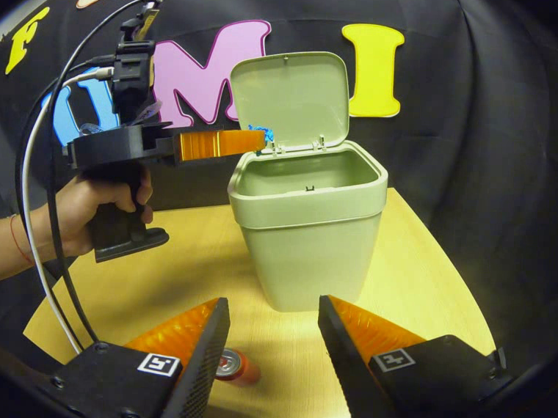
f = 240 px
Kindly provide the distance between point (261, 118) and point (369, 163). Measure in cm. It's about 19.4 cm.
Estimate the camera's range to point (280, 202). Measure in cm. Its depth is about 25.6 cm.
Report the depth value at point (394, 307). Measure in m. Close to 0.350 m.
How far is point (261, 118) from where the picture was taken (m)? About 0.369 m.
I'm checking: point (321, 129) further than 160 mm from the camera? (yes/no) yes
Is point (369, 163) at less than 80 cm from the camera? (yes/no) yes
